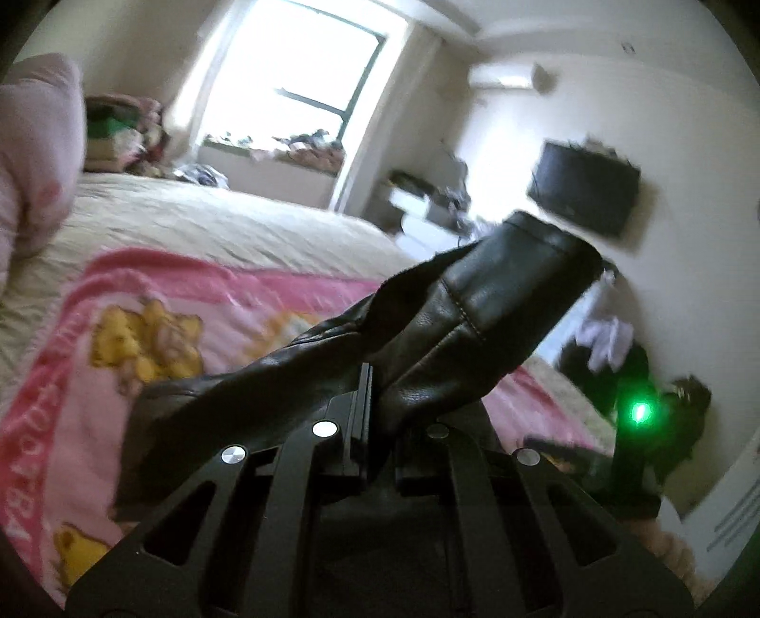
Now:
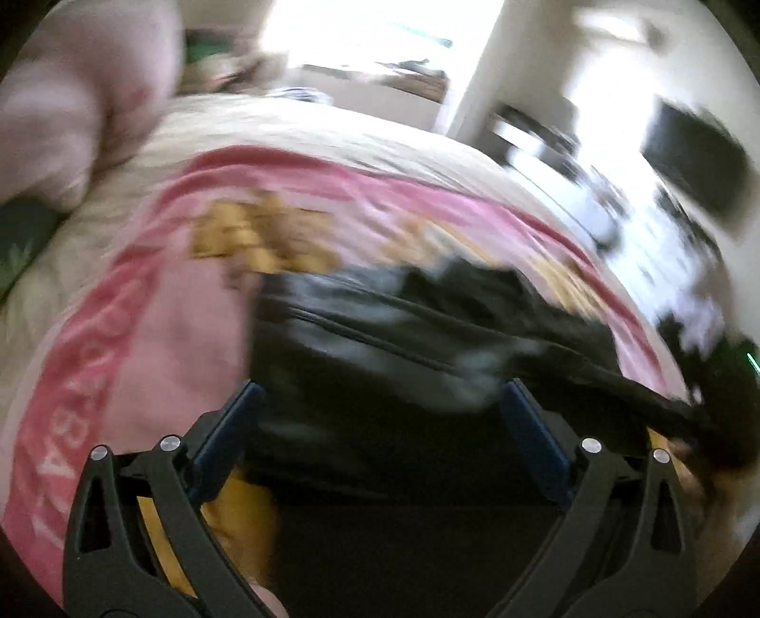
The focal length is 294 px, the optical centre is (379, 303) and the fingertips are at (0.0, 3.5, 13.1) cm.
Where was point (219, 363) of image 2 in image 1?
[118, 457]
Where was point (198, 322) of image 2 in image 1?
[100, 422]
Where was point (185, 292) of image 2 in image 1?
[88, 396]
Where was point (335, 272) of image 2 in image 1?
[197, 379]
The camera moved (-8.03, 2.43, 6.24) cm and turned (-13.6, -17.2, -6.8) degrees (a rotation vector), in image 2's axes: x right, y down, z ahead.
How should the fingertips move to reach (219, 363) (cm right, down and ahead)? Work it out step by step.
Same point in image 1: (118, 457)
Lens distortion: too large to triangulate
Estimated depth ≈ 21.1 cm
Right of the camera ≈ -13.2 cm
Down from the camera ≈ 5.0 cm
From the fingertips = (right, down, depth) - fingertips = (-13.2, 5.0, 21.1) - (0.0, 3.5, 13.1) = (-13.2, 1.5, 8.0) cm
Is that point where the fingertips would close? no
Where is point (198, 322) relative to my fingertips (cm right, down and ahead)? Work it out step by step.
Same point in image 1: (100, 422)
Lens distortion: too large to triangulate
Estimated depth ≈ 23.0 cm
Right of the camera ≈ -16.5 cm
Down from the camera ≈ 1.8 cm
From the fingertips = (right, down, depth) - fingertips = (-16.5, 1.8, 23.0) - (0.0, 3.5, 13.1) = (-16.5, -1.7, 9.9) cm
Is that point where the fingertips would close? no
